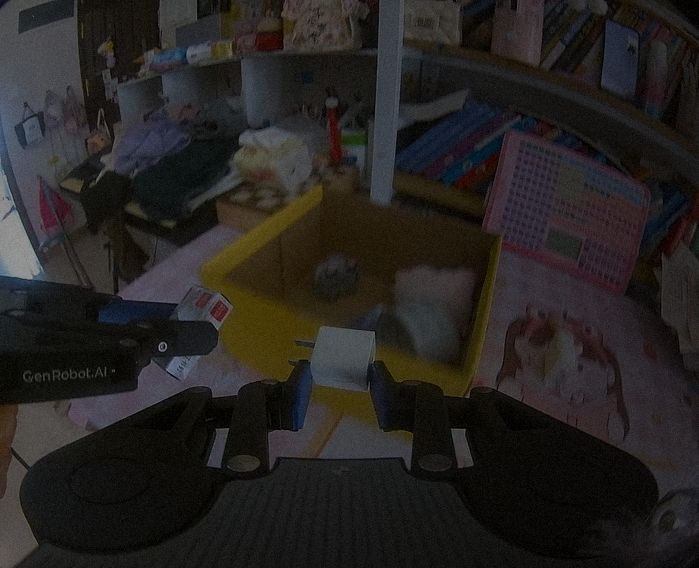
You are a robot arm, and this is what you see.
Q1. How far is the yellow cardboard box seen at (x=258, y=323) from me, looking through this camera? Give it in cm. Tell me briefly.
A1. 27.1 centimetres.

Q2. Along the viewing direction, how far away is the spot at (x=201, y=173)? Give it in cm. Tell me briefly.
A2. Depth: 57.6 centimetres.

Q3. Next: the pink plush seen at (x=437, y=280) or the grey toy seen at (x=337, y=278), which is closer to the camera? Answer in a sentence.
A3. Pretty sure it's the pink plush.

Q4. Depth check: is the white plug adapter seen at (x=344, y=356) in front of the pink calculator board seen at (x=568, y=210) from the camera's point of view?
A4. Yes.

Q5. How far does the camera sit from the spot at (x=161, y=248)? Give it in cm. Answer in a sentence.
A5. I'd estimate 60.8 centimetres.

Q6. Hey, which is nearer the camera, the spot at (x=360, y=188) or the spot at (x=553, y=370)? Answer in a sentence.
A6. The spot at (x=553, y=370) is nearer the lens.

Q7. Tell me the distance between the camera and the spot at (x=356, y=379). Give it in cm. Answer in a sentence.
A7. I'd say 13.6 centimetres.

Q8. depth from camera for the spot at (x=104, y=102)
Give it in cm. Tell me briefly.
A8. Looks like 143.4 centimetres.

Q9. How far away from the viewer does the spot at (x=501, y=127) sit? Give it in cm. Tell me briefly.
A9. Somewhere near 50.6 centimetres.

